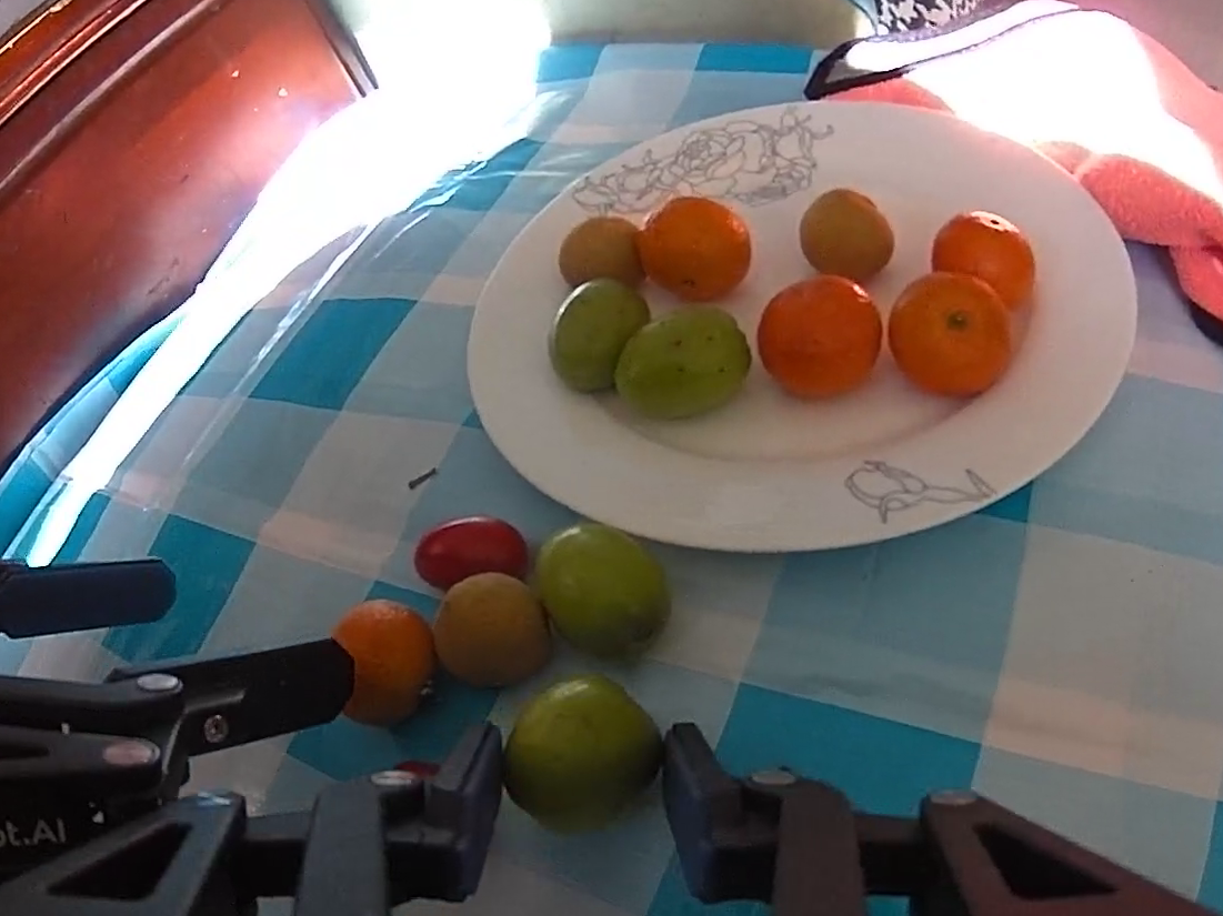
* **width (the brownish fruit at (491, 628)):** 28 mm
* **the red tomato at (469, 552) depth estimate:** 213 mm
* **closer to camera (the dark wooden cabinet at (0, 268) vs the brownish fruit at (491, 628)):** the brownish fruit
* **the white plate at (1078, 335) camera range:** 186 mm
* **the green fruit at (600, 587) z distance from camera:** 186 mm
